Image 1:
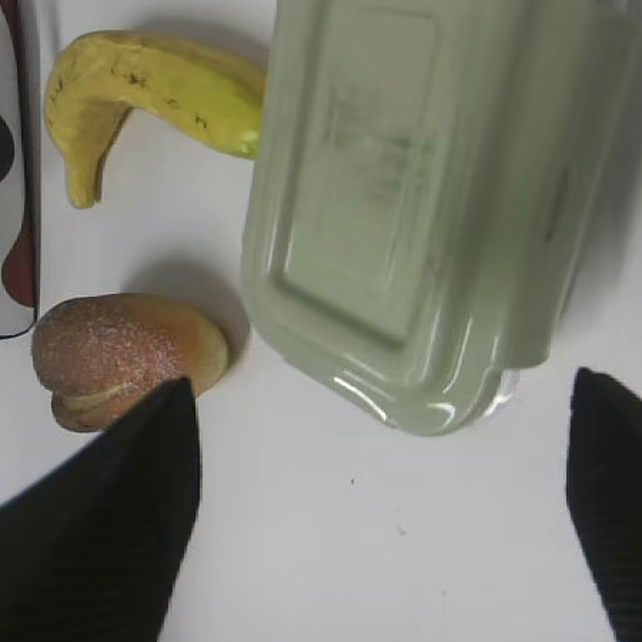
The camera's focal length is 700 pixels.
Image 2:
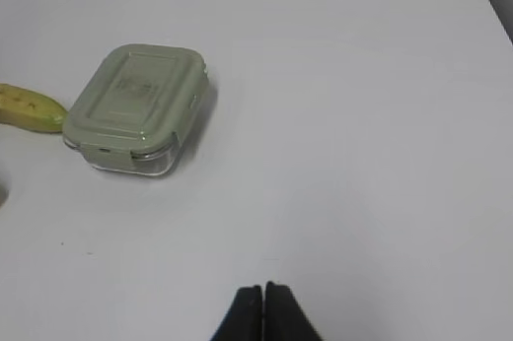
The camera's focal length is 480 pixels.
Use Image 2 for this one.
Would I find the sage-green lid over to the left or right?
left
